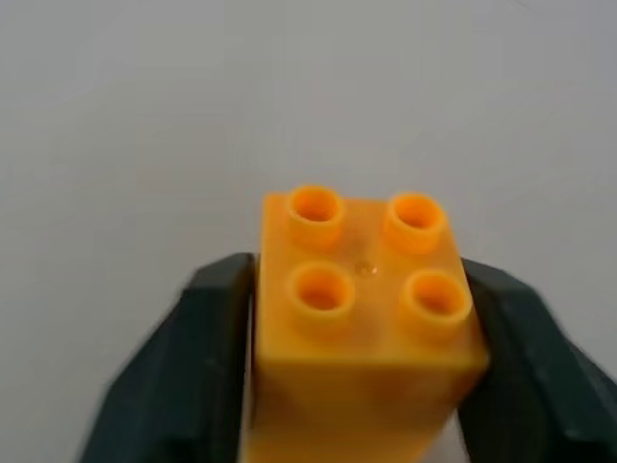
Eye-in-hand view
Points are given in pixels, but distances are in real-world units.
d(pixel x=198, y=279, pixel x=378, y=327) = 2.7cm
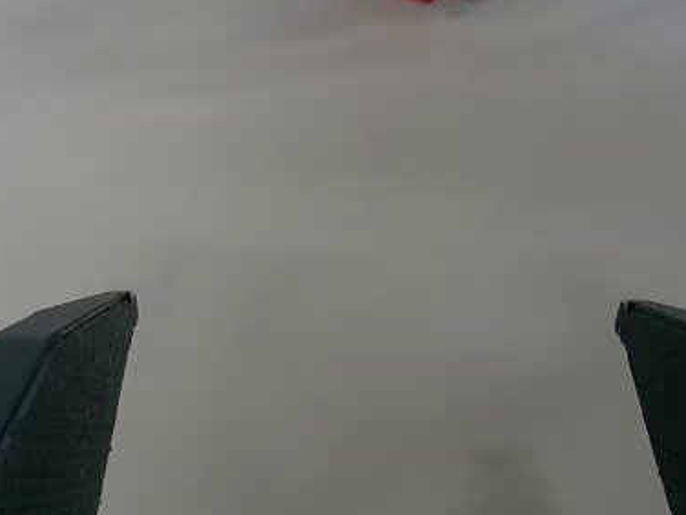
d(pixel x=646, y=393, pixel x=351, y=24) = 15.0cm
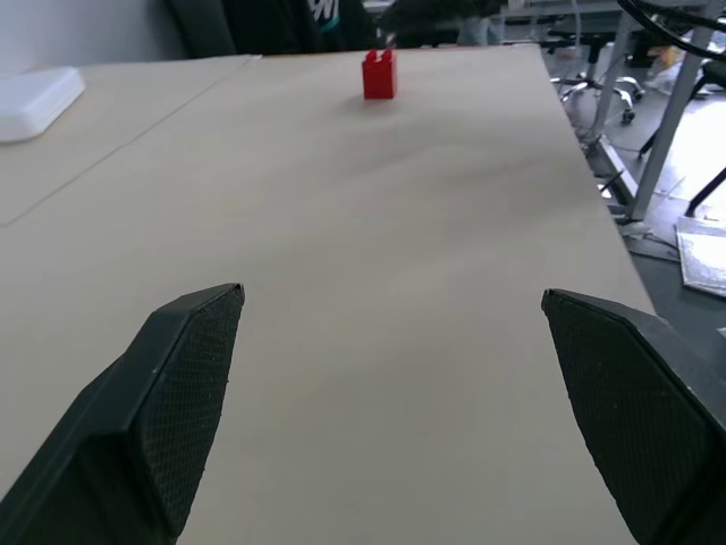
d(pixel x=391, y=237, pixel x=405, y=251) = 1.7cm
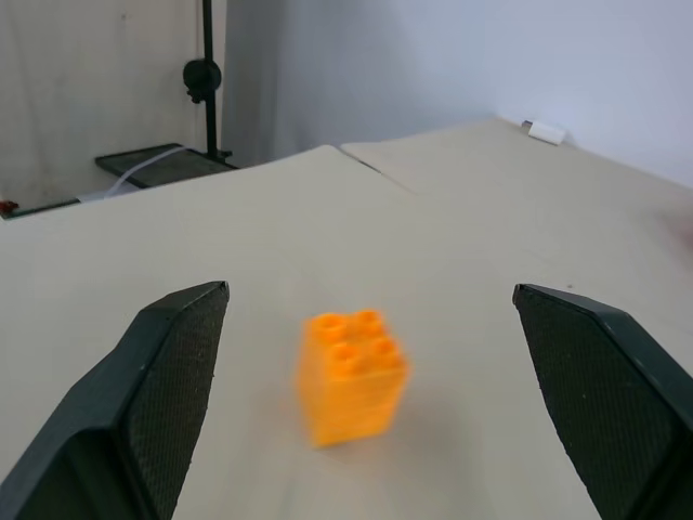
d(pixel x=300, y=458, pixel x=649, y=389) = 11.3cm
